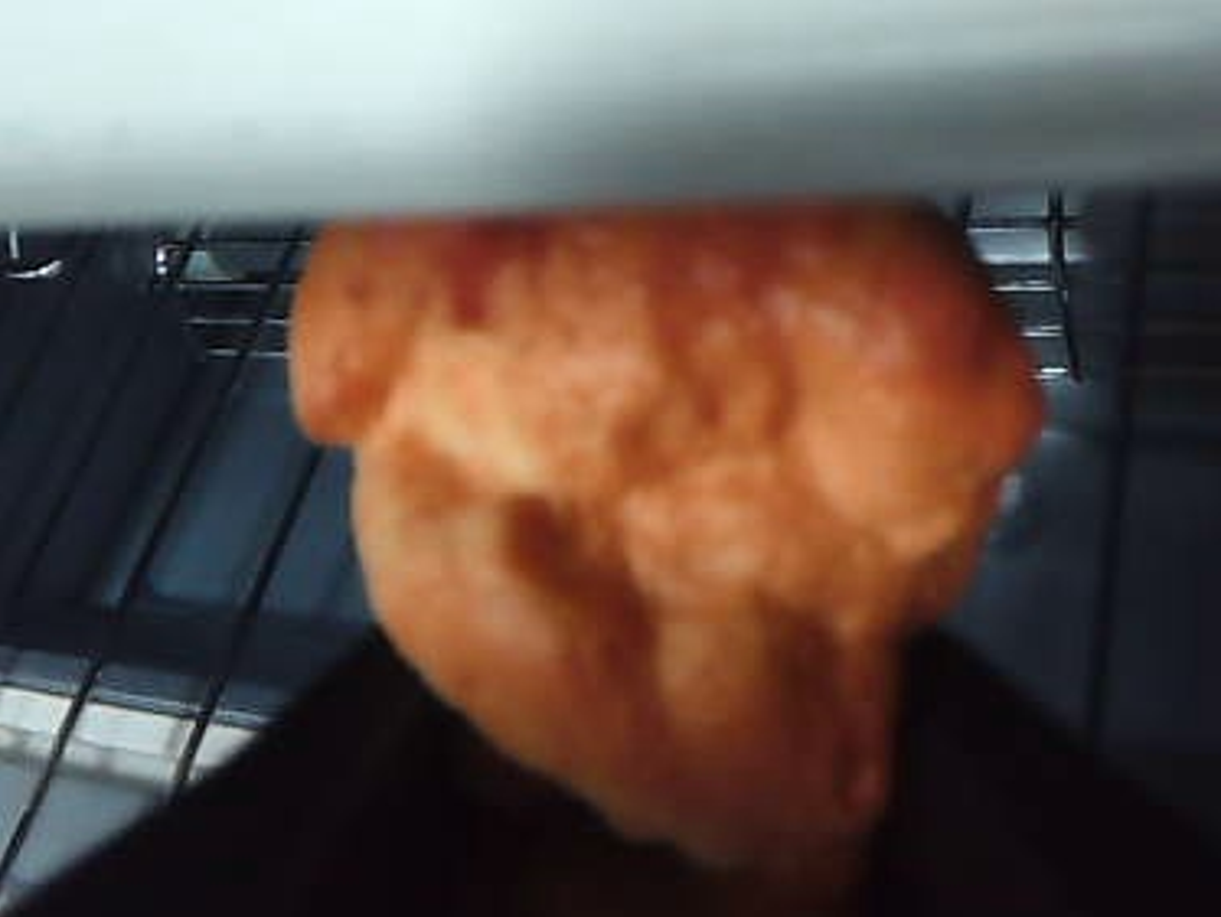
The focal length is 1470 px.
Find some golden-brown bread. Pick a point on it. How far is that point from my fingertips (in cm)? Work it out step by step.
Where the fingertips would meet: pixel (661, 606), depth ≈ 12.3 cm
Golden-brown bread: pixel (683, 455), depth ≈ 8.5 cm
Ahead = object depth − fingertip depth = 8.5 − 12.3 = -3.8 cm
Right of the fingertips ≈ 0.1 cm
Down from the fingertips ≈ -1.8 cm
Total distance = √(ahead² + right² + down²) = √((-3.8)² + 0.1² + (-1.8)²) = 4.2 cm
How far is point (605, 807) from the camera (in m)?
0.085
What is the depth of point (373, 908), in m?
0.090
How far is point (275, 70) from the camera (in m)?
0.065
